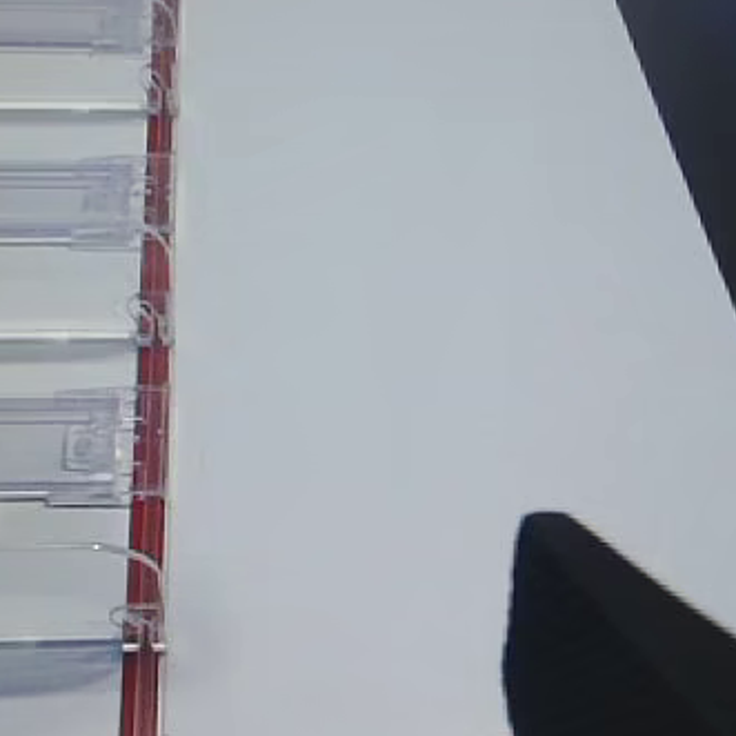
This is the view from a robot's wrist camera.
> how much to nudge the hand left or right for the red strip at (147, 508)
left 0.026 metres
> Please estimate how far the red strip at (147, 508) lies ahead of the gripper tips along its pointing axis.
about 0.134 metres
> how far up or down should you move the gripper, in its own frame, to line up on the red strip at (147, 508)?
down 0.072 metres
